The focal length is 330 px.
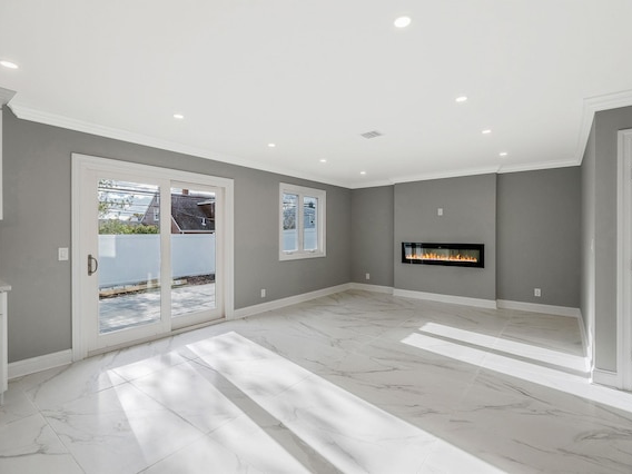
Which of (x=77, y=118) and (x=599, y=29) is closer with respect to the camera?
(x=599, y=29)

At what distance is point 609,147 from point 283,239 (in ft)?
15.1

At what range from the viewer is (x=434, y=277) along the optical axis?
6507mm

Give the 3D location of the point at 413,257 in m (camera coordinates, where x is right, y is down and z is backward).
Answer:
(1.99, 0.42, -6.70)

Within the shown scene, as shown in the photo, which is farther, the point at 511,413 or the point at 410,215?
the point at 410,215

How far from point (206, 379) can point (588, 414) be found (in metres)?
3.12

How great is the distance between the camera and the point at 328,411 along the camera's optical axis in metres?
2.53

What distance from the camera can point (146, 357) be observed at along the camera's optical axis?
3567 millimetres

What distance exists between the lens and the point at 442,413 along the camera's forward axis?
2494mm

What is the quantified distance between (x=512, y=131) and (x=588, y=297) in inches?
85.5

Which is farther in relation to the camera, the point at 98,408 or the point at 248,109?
the point at 248,109

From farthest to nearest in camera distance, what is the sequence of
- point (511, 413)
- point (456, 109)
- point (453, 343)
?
point (453, 343) → point (456, 109) → point (511, 413)

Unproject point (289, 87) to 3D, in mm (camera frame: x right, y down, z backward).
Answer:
(-214, -1227, -2688)

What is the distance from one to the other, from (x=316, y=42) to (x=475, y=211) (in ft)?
16.4

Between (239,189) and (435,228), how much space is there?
3.86 m

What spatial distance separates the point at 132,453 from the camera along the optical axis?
2.03m

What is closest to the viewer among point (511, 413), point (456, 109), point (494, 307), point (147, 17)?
point (147, 17)

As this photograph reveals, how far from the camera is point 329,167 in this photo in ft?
19.2

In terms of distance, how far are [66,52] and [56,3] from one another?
0.55m

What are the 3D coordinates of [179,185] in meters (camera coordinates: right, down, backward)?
(-1.86, -0.71, -4.48)

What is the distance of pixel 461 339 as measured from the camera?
13.7 feet

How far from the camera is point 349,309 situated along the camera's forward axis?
5789 mm

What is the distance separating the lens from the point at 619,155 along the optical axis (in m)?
2.85
